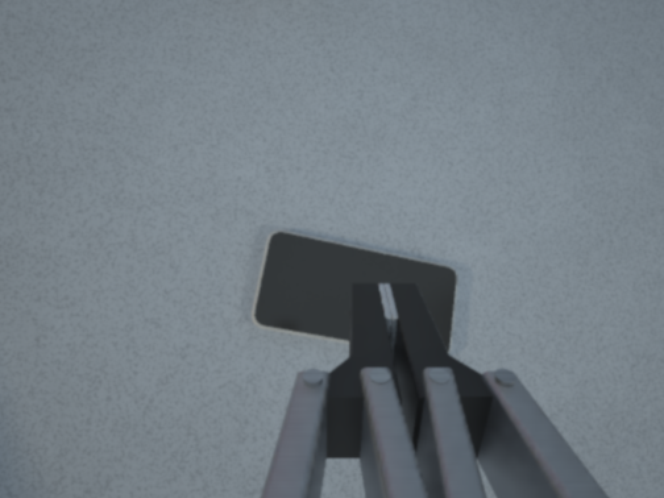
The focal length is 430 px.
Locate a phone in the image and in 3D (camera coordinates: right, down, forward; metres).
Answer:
(324, 277), at (-0.005, 0.021, 0.313)

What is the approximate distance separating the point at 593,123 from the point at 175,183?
0.372 m

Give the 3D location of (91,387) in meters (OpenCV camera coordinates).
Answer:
(-0.155, 0.090, 0.278)

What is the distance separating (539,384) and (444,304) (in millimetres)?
100

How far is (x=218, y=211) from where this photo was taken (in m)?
0.316

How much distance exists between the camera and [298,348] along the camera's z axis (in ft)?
1.009

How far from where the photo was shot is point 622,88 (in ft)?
1.357

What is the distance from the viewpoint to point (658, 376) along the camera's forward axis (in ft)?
1.179

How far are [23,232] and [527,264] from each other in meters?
0.376

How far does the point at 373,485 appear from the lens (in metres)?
0.086

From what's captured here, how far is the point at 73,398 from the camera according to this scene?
0.901 feet

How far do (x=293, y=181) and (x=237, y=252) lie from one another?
0.228 ft

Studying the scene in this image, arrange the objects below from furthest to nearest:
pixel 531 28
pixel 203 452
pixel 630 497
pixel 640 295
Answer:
pixel 531 28 → pixel 640 295 → pixel 630 497 → pixel 203 452

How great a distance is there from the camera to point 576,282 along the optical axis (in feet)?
1.188

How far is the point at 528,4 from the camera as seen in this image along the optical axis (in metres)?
0.412

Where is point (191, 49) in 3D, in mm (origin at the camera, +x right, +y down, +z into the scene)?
(-110, -156, 337)

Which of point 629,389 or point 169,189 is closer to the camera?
point 169,189

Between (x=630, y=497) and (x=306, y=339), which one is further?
(x=630, y=497)
